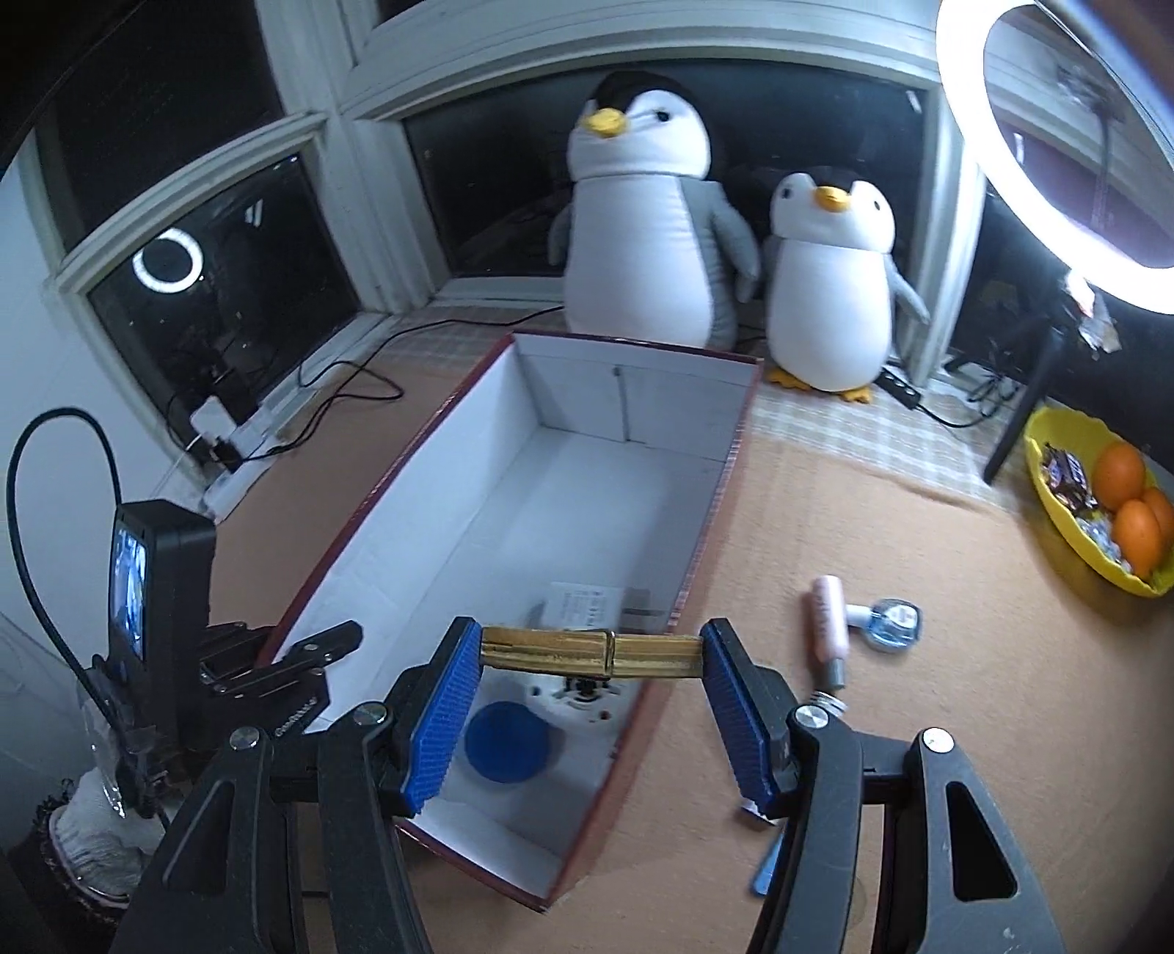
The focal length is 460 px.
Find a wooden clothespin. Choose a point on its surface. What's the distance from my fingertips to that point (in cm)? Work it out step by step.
Where the fingertips would meet: pixel (593, 635), depth ≈ 12.9 cm
Wooden clothespin: pixel (591, 655), depth ≈ 11.2 cm
Forward = object depth - fingertip depth = 11.2 - 12.9 = -1.7 cm
Right of the fingertips ≈ 0.0 cm
Down from the fingertips ≈ 0.0 cm
Straight-line distance = √(forward² + right² + down²) = √((-1.7)² + 0.0² + 0.0²) = 1.7 cm
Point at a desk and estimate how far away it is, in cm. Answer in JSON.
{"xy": [918, 573], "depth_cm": 26.7}
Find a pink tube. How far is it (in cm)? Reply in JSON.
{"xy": [830, 624], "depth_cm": 24.4}
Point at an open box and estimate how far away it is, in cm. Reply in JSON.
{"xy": [649, 502], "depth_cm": 34.3}
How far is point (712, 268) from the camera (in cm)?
36.3
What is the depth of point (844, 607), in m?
0.253
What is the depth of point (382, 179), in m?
0.475
